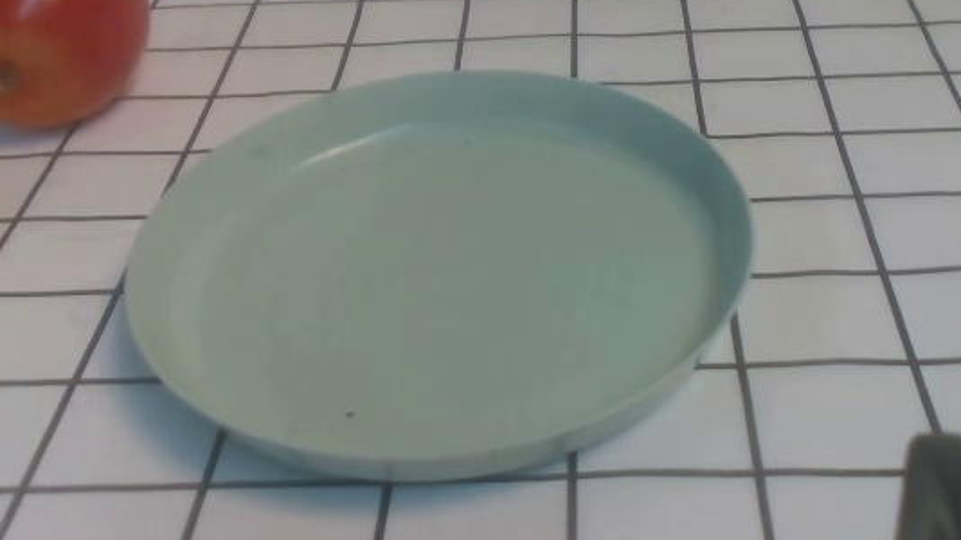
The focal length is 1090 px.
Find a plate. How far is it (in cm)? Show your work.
Pixel: (445, 274)
Opposite edges: (128, 276), (747, 276)
Size in pixels = 747 - 128 = 619 px
Real size: about 18.6 cm
Depth = focal length * real size / size in pixels = 1090 * 18.6 / 619 = 32.8 cm
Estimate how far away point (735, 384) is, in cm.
31.4
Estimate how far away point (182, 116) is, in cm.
45.2
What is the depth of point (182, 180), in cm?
36.5
